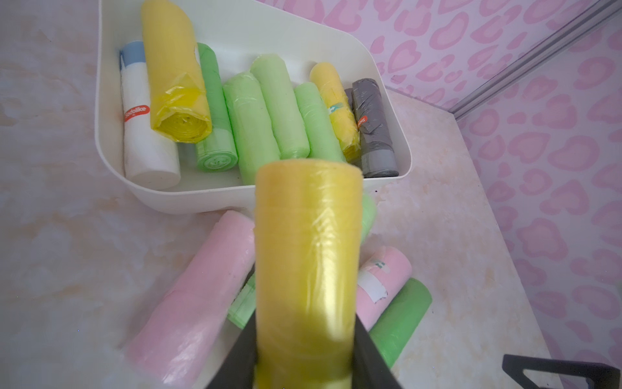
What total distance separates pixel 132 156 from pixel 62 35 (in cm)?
18.5

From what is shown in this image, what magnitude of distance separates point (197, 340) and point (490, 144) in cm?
76.9

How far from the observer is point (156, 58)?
0.648ft

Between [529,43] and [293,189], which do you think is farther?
[529,43]

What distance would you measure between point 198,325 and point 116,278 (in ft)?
0.30

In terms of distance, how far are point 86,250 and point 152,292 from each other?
0.215ft

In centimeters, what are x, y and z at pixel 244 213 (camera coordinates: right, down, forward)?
(-7.1, 2.2, 25.8)

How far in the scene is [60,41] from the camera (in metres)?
0.24

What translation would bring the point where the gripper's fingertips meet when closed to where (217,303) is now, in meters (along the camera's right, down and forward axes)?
(-0.074, 0.036, 0.089)

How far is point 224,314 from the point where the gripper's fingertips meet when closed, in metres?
0.12

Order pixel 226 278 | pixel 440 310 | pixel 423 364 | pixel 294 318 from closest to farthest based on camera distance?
pixel 294 318
pixel 226 278
pixel 423 364
pixel 440 310

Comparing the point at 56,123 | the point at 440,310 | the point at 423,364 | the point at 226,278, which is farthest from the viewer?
the point at 440,310

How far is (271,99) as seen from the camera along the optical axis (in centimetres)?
28.6

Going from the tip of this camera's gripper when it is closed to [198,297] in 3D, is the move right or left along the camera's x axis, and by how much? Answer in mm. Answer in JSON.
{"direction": "left", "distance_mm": 87}

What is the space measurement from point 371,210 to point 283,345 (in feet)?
0.81

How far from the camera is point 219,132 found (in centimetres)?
23.4

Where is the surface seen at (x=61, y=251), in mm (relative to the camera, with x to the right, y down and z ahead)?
(-206, 46, 184)

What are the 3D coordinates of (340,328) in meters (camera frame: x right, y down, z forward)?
(0.011, 0.039, 0.066)

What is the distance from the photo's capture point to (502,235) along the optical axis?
0.56 meters

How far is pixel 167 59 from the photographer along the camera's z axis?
197mm

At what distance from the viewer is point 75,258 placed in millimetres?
186

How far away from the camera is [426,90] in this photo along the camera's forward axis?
1.923ft

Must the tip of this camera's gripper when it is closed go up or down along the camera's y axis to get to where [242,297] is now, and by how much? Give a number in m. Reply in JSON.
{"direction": "down", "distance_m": 0.038}

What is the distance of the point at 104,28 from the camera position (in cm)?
19.2

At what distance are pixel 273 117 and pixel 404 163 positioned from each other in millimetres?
197

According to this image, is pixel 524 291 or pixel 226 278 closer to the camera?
pixel 226 278

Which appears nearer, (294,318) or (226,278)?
(294,318)
